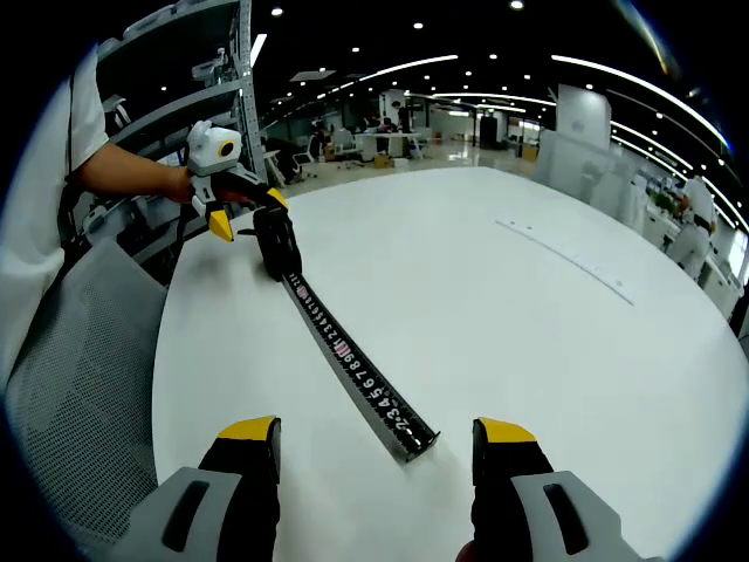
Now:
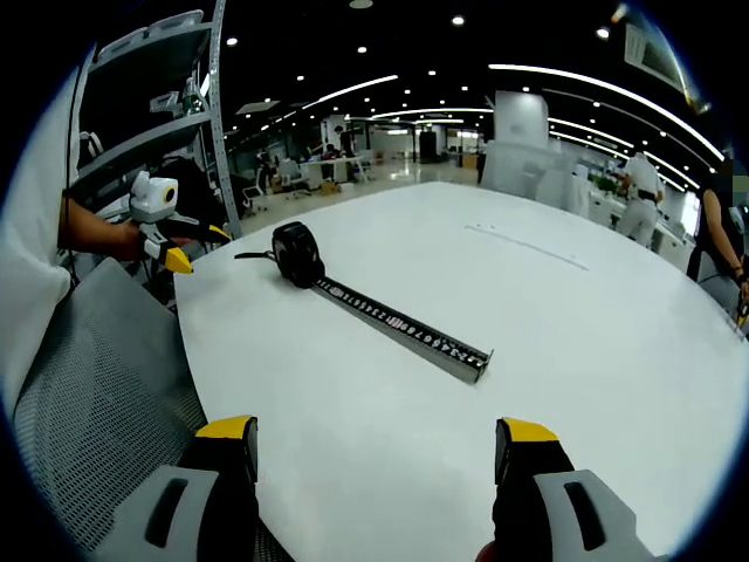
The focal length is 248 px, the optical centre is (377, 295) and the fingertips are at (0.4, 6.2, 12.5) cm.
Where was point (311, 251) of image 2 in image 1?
[283, 239]
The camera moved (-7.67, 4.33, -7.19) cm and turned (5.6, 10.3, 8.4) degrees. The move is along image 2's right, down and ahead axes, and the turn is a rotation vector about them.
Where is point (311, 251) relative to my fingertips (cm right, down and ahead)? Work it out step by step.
Same point in image 1: (283, 239)
Lens distortion: small
Without the rotation = (283, 239) rotated by (-5.6, -10.3, -8.4) degrees = (223, 279)
Disparity in x = 223 - 311 = -88 px
Pixels from centre = 223 - 377 = -154 px
Depth = (focal length * move right - pixels from centre * move ahead) / disparity = (248 * (-7.67) - (-154) * (-7.19)) / (-88) = (-1902.16 - 1107.26) / (-88) = -3009.42 / (-88) = 34.2 cm
Right of the camera ≈ -9.4 cm
Down from the camera ≈ -6.4 cm
Offset = (right, down, depth) - fingertips = (-9.4, -6.4, 34.2) - (0.4, 6.2, 12.5) = (-9.8, -12.6, 21.7) cm
Between the fingers? no
